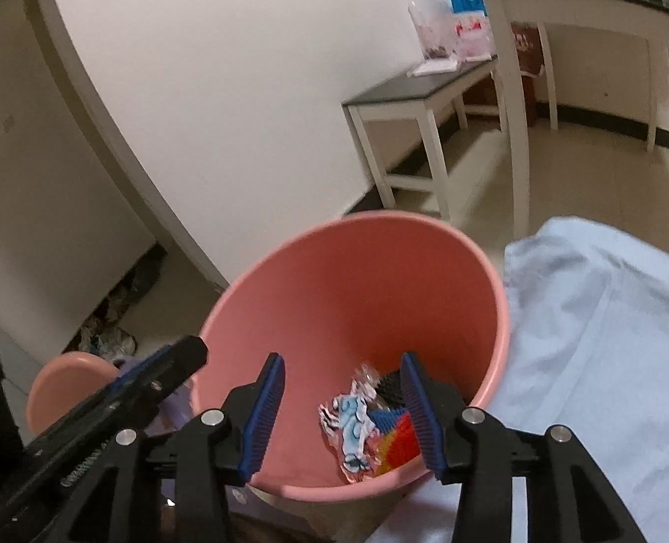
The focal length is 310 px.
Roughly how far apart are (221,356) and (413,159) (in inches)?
50.46

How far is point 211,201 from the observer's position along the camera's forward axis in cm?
71.5

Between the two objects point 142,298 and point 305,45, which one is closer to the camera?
point 305,45

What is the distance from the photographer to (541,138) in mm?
1174

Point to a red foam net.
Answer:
[402,437]

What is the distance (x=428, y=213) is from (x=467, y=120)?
0.923m

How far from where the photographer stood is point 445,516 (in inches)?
4.26

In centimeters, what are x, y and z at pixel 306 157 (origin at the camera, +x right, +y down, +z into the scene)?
(-8.5, -34.7, 88.6)

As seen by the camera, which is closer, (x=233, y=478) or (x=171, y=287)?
(x=233, y=478)

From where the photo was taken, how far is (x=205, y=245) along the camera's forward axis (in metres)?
0.736

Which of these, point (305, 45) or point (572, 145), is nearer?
point (305, 45)

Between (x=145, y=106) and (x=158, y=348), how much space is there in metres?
0.978

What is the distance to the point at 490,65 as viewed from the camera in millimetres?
967

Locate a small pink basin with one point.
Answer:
[67, 383]

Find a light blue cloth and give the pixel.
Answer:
(620, 343)

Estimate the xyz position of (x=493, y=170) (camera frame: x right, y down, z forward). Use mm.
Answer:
(676, -441, 1129)

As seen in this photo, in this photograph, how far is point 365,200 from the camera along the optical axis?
111.3 centimetres

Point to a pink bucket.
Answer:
[347,264]

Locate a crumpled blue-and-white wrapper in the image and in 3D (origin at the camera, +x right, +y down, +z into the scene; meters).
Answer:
[353, 425], at (0.018, 0.150, 0.272)

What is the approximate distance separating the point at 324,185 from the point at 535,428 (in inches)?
36.64

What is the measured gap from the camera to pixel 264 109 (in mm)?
738

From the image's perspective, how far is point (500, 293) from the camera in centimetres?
15.2
